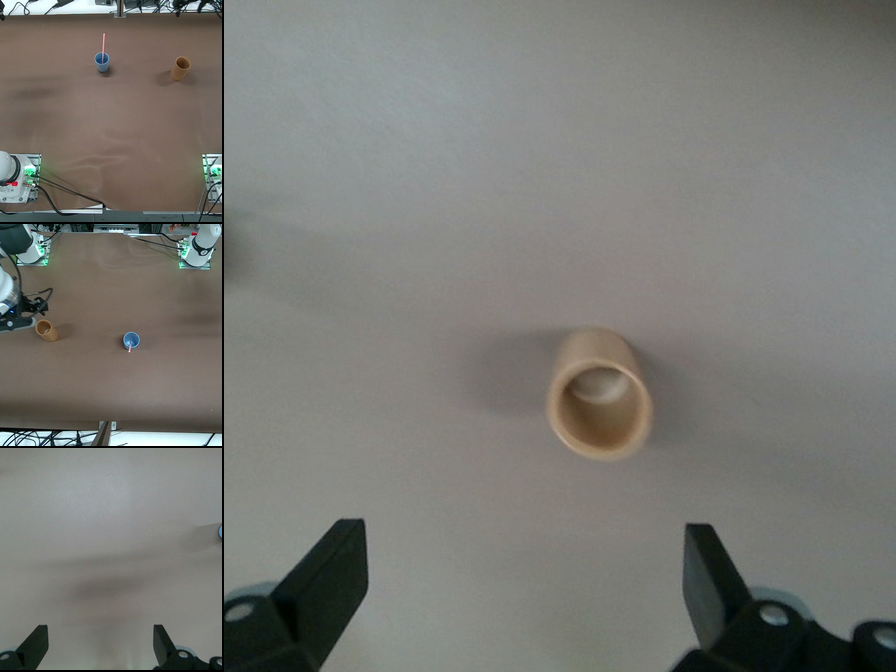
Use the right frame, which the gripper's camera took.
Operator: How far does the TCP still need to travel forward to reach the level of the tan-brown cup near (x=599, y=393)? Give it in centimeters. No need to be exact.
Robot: 37 cm
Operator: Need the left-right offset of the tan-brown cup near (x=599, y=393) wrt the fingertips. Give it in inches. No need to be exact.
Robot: right by 2 in
